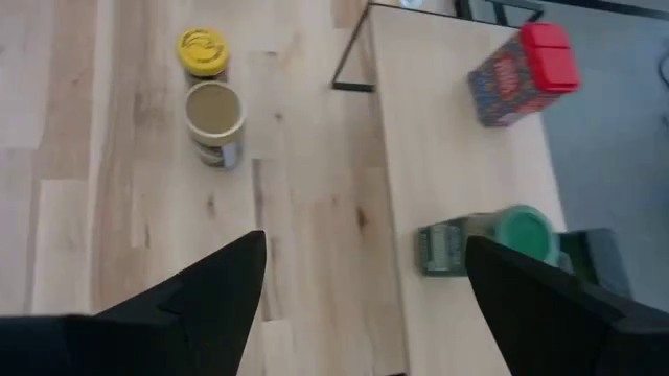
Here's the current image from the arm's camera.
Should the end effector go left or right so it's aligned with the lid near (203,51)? left
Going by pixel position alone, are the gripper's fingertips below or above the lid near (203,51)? below
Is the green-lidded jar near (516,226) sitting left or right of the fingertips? right
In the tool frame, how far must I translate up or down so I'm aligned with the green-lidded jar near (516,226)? 36 mm down
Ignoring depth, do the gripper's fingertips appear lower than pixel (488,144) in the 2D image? yes
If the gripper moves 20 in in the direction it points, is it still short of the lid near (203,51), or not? no
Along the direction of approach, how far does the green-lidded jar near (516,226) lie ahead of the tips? 88 mm
